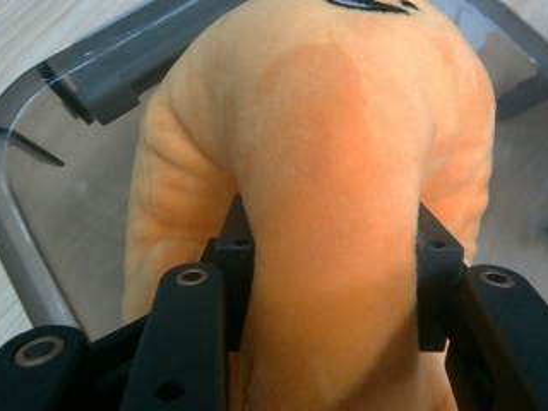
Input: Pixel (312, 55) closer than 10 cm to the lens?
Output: Yes.
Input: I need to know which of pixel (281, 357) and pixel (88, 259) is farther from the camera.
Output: Pixel (88, 259).
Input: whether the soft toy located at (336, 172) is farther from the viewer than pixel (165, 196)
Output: No.
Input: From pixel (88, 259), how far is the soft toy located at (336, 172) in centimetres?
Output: Around 20.3 cm.
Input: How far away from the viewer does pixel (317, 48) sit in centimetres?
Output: Around 7.9 cm.
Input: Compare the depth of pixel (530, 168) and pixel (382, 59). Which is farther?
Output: Pixel (530, 168).
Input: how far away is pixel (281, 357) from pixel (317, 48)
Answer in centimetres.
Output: Around 6.4 cm.
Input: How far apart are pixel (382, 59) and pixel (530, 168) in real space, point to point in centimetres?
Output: Around 20.9 cm.
